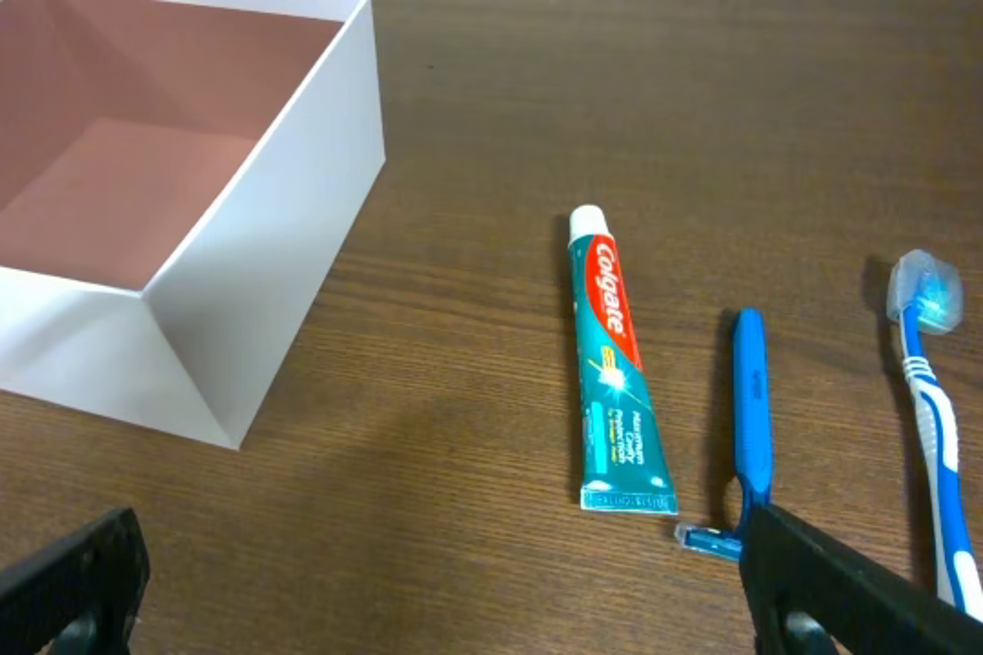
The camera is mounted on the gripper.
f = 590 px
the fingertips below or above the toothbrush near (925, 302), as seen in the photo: Below.
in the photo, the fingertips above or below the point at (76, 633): Above.
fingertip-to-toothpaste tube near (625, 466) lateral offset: 70 millimeters to the right.
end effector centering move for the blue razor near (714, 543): 95 millimeters to the right / 76 millimeters down.
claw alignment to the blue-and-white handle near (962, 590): 167 millimeters to the right / 81 millimeters down.
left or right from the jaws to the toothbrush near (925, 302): Right.
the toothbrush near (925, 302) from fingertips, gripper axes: 212 millimeters to the right / 24 millimeters down / 162 millimeters forward.
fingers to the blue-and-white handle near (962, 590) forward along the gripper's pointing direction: 62 millimeters.
